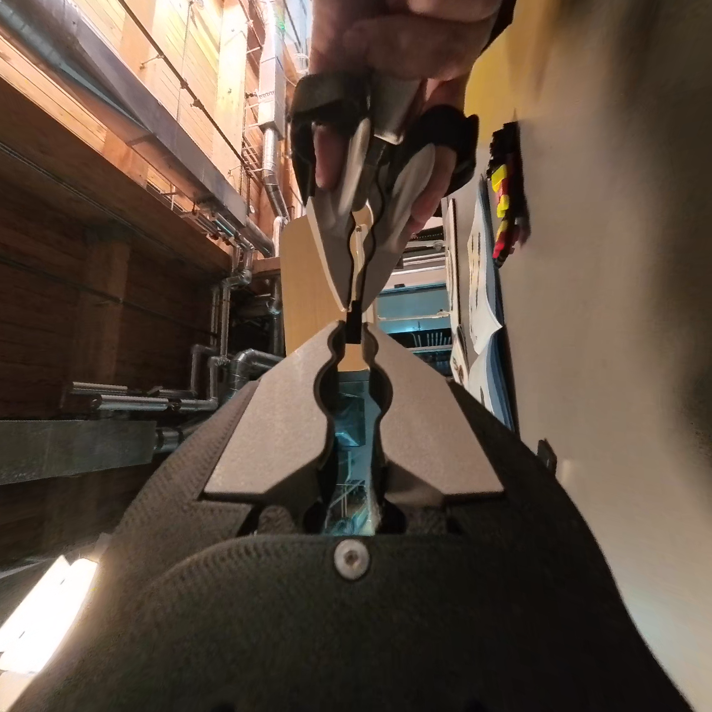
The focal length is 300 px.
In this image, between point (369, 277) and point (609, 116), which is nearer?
point (609, 116)

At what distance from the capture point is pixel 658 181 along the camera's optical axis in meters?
0.071

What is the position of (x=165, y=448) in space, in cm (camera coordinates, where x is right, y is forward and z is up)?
(-152.9, 239.9, -74.3)

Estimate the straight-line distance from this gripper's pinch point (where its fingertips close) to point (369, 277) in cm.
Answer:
2.7

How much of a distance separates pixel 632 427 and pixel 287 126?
6245 millimetres

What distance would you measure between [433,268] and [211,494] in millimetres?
4741

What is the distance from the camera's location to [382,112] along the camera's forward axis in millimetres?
147

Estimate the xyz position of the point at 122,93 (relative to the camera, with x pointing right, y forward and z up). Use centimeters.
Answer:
(-154.2, 197.0, 173.0)

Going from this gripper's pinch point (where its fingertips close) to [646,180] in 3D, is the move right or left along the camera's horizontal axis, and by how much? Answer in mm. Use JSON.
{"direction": "right", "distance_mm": 72}

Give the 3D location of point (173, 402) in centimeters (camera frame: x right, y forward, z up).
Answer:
(-148.9, 243.5, -38.2)

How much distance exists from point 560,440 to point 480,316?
150 mm

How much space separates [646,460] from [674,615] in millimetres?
37

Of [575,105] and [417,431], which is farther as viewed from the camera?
[575,105]

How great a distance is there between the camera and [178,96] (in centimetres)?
342.4

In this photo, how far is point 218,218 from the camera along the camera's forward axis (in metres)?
2.822

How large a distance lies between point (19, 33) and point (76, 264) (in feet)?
4.451

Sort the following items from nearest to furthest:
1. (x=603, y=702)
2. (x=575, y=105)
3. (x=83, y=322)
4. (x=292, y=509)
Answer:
(x=603, y=702)
(x=292, y=509)
(x=575, y=105)
(x=83, y=322)

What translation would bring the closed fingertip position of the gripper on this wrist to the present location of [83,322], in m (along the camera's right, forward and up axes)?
(-2.135, 2.189, 0.248)

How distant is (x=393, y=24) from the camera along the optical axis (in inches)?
4.78

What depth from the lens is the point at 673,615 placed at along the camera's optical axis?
75mm

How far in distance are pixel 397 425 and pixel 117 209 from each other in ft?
10.183

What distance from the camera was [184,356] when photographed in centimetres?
336.0

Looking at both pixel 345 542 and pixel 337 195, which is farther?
pixel 337 195

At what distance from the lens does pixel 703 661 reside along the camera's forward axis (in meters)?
0.067

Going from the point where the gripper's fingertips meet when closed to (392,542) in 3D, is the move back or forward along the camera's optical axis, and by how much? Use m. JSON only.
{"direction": "back", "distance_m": 0.100}

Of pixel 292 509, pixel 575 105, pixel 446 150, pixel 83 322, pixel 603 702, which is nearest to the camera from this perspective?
pixel 603 702

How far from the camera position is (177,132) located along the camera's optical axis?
2416mm
